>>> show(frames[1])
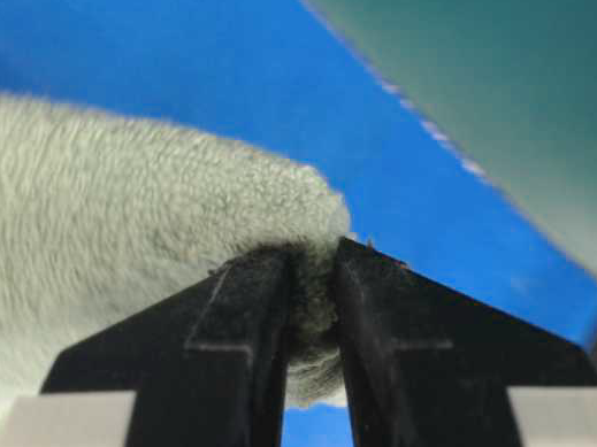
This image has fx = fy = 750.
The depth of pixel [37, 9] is 37.5 centimetres.
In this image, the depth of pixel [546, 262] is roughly 46.7 centimetres.
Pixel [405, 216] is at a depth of 43.4 centimetres.
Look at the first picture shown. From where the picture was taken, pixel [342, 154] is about 42.6 centimetres away.
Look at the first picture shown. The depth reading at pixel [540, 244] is 46.9 centimetres.
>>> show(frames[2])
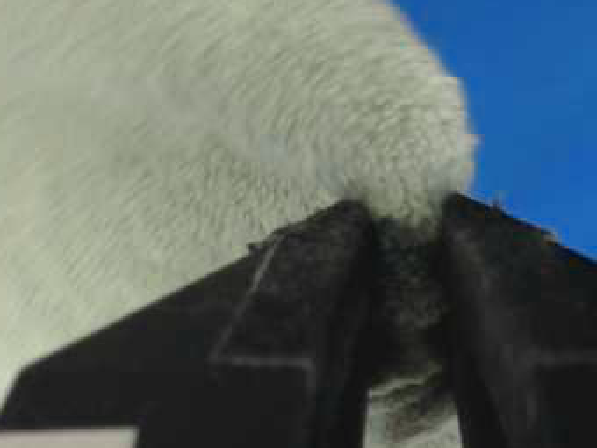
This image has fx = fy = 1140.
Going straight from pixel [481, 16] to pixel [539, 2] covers 2.9 centimetres.
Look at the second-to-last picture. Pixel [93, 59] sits 38.2 centimetres from the camera.
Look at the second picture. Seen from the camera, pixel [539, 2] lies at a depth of 48.8 centimetres.
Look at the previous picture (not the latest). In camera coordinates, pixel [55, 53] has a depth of 37.5 centimetres.
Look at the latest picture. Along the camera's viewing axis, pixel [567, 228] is 47.4 centimetres out.
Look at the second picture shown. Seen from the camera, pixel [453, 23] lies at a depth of 47.6 centimetres.
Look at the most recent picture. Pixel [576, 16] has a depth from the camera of 49.1 centimetres.
